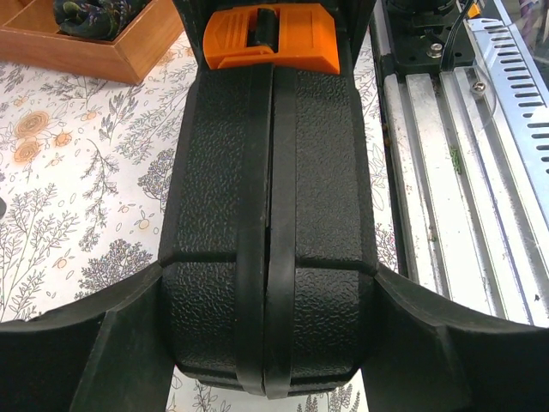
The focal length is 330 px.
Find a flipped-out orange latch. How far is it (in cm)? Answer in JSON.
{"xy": [302, 33], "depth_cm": 13.0}
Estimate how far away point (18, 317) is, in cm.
25.0
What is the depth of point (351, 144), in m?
0.112
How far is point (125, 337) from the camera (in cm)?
6.2
